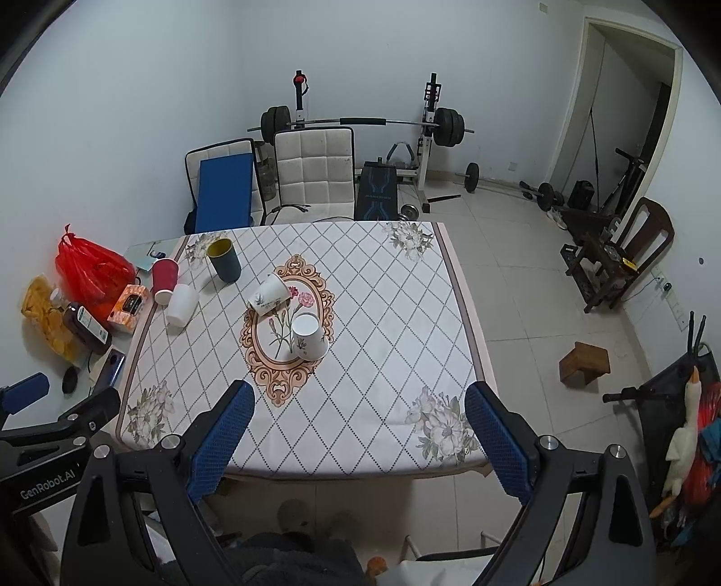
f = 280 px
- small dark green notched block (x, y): not in the image
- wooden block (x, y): (584, 363)
